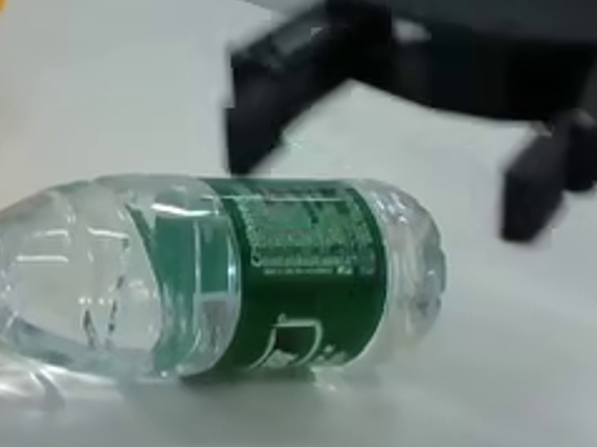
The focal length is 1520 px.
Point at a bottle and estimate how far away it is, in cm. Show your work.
Position in the image: (131, 280)
Edge pixels: (158, 177), (158, 377)
Size in the image = 377 − 177 = 200 px
True size ≈ 5.8 cm
Distance from the camera = focal length × true size / size in the image = 1520 × 5.8 / 200 = 44.1 cm
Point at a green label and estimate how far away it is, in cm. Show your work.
Position in the image: (314, 274)
Edge pixels: (297, 180), (300, 366)
Size in the image = √((300 − 297)² + (366 − 180)²) = 186 px
True size ≈ 5.6 cm
Distance from the camera = focal length × true size / size in the image = 1520 × 5.6 / 186 = 45.8 cm
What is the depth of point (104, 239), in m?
0.42
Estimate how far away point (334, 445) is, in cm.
45.5
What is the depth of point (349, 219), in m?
0.46
